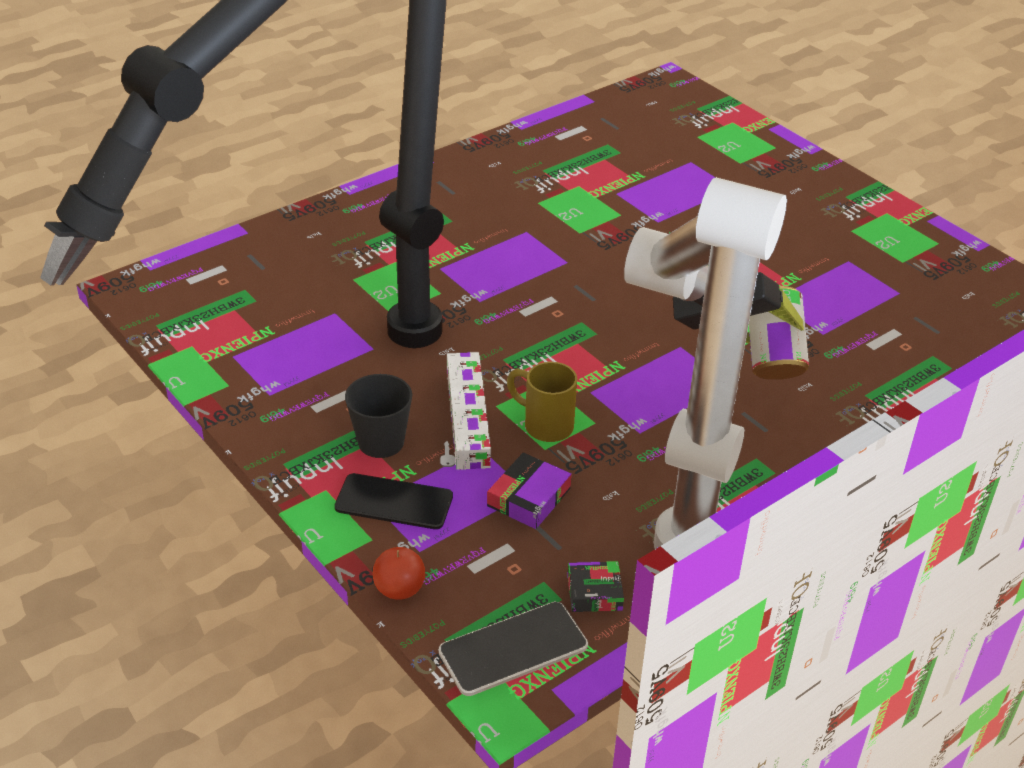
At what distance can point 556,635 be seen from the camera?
63.44 inches

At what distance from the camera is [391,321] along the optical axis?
2007 millimetres

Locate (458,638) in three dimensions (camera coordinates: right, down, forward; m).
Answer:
(-0.062, 0.294, 1.605)

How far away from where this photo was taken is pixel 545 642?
160.3 cm

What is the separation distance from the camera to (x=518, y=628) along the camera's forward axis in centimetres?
161.8

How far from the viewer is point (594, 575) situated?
1662 millimetres

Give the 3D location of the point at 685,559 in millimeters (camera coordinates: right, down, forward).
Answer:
(133, 135, 1069)

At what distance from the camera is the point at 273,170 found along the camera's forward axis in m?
3.863

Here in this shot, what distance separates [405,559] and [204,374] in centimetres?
50.3

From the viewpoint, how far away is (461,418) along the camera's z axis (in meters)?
1.851

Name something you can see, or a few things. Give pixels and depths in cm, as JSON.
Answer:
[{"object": "cup", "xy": [379, 402], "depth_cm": 186.3}]

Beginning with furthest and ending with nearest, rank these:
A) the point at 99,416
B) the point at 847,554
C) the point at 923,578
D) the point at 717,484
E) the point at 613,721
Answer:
the point at 99,416 > the point at 613,721 > the point at 717,484 > the point at 923,578 > the point at 847,554

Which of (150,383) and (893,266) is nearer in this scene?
(893,266)

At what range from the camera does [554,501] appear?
177.0 cm

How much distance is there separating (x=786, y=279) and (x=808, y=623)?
3.161 feet

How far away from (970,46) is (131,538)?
10.382ft

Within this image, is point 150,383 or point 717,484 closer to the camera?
point 717,484

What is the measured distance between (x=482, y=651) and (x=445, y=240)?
832mm
